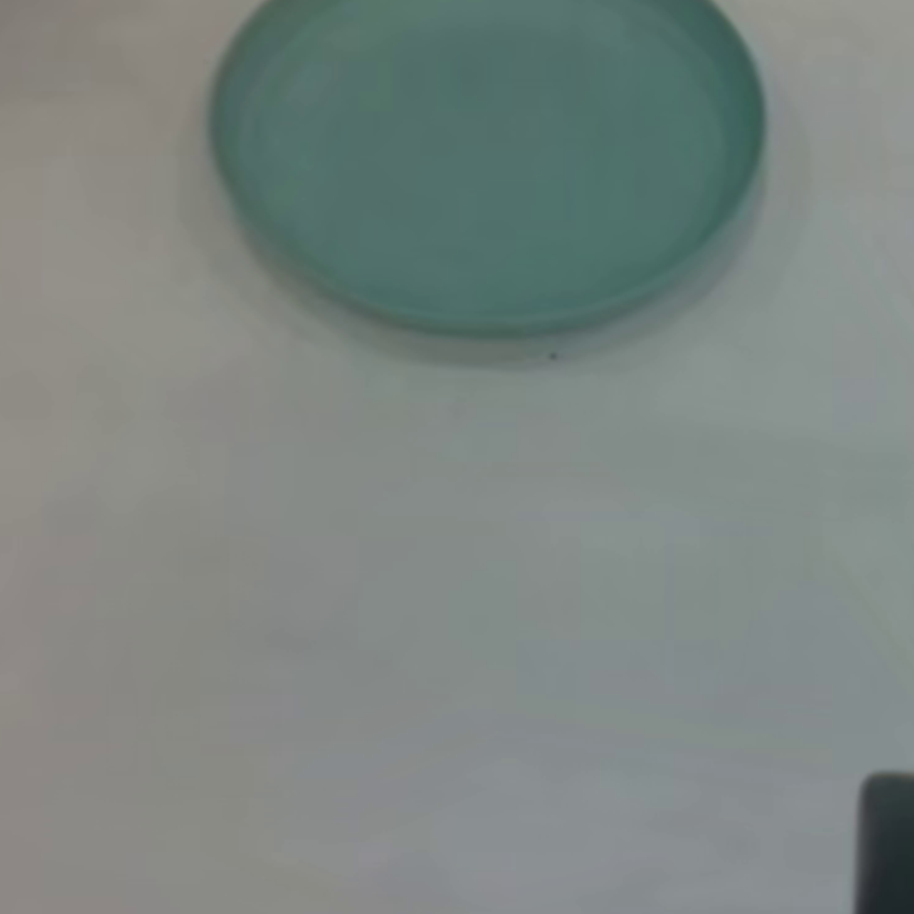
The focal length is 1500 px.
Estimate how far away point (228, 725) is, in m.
0.45
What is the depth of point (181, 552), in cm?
48.3
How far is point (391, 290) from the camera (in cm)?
53.5
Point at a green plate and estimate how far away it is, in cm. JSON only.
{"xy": [490, 127], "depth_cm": 57.7}
